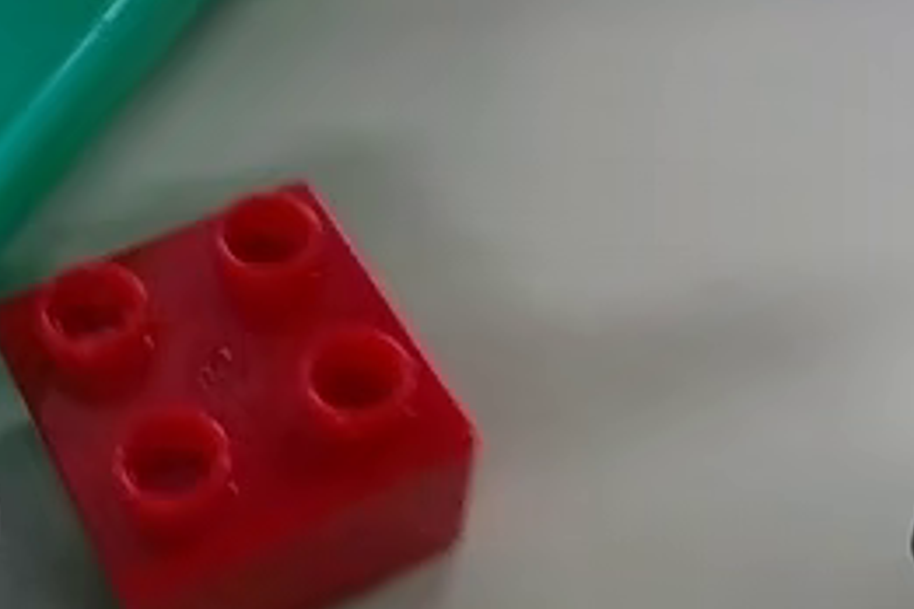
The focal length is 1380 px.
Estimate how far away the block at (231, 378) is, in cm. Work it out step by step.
Real size ~ 3.5 cm
Edges: (167, 234), (331, 602)
Size in pixels = sqrt((331 - 167)**2 + (602 - 234)**2) = 403 px
Depth = focal length * real size / size in pixels = 1380 * 3.5 / 403 = 12.0 cm
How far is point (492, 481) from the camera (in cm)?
12.9
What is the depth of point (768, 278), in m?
0.138
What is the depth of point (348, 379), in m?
0.115
